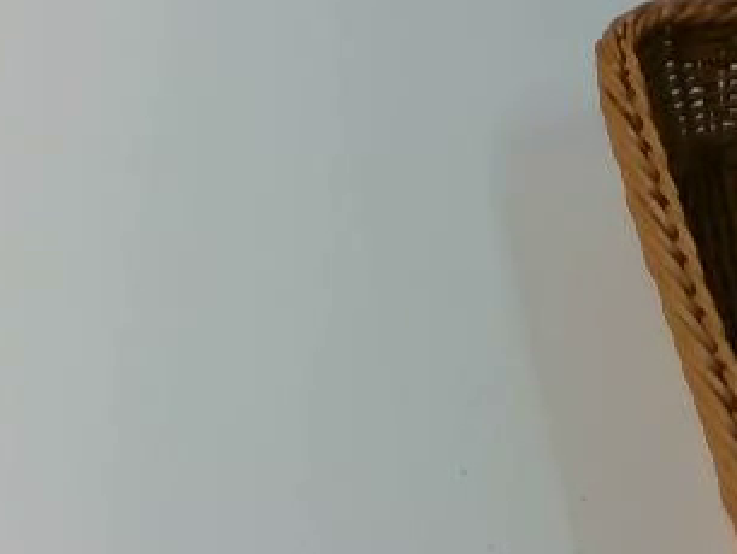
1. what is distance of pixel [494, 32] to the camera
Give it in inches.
around 26.3 in
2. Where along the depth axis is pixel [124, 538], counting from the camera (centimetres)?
around 47.0 cm
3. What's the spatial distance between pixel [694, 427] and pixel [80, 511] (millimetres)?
around 210 mm
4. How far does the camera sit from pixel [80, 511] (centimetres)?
around 47.6 cm
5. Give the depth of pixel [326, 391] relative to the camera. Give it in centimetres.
around 51.7 cm
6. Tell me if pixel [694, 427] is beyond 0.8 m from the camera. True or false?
false
